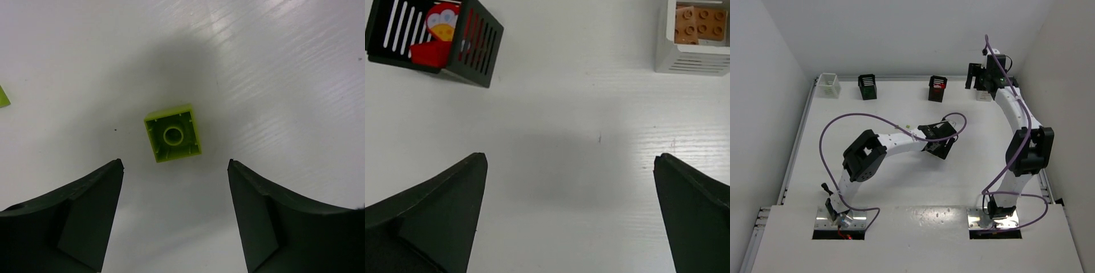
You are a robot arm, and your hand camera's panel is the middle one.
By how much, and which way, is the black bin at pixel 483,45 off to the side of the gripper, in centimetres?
left 9.0 cm
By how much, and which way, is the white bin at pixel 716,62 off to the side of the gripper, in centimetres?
right 12.9 cm
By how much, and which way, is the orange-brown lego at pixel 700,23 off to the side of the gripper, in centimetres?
right 13.9 cm
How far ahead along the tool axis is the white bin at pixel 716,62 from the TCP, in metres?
0.139 m
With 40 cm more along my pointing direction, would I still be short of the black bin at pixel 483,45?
no
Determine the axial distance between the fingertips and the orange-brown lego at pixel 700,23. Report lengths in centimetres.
21.6 cm
